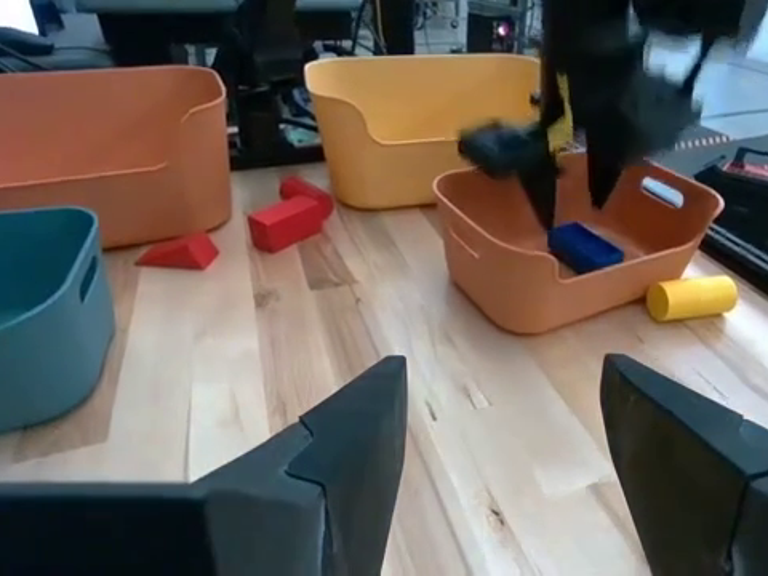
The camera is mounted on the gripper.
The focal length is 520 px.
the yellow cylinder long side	7.1 centimetres.
